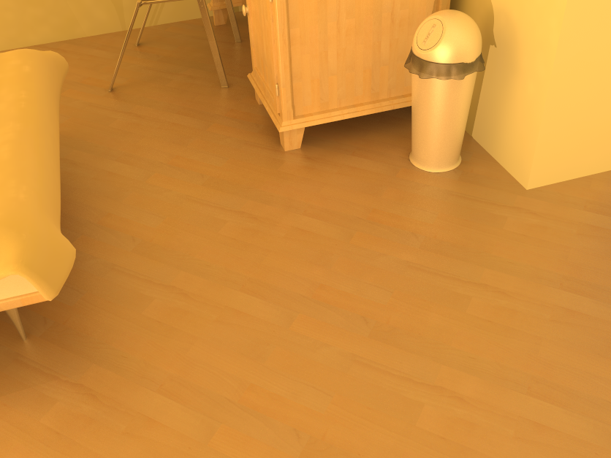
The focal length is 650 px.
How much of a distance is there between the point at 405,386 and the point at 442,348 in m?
0.16

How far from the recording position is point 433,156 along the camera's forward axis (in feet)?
7.36

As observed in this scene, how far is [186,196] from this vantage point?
2.23 meters

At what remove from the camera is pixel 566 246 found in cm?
196

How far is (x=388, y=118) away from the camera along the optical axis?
2578 mm

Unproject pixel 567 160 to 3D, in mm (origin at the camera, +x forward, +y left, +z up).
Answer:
(2152, -855, 225)

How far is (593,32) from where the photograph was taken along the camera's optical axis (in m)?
1.87

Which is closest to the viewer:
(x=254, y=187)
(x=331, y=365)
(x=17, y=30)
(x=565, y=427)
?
(x=565, y=427)

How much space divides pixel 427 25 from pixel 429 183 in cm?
52

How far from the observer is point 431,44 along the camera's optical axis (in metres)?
2.00

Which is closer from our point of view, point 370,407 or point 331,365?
point 370,407

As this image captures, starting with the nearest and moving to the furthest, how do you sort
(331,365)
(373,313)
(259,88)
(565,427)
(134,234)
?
1. (565,427)
2. (331,365)
3. (373,313)
4. (134,234)
5. (259,88)

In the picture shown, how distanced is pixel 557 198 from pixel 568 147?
17 cm

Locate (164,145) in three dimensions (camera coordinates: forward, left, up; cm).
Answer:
(249, 55, 32)

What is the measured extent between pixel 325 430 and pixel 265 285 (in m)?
0.50

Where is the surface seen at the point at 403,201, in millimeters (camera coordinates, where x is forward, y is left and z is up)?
(2156, -324, 92)

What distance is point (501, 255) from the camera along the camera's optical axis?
1935mm

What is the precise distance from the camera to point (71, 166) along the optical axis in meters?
2.40

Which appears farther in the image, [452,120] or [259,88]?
[259,88]

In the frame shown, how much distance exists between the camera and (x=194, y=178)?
2.31 m

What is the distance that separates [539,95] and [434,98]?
31 centimetres

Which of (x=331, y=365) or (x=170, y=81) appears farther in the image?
(x=170, y=81)

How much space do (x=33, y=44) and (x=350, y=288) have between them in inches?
95.2
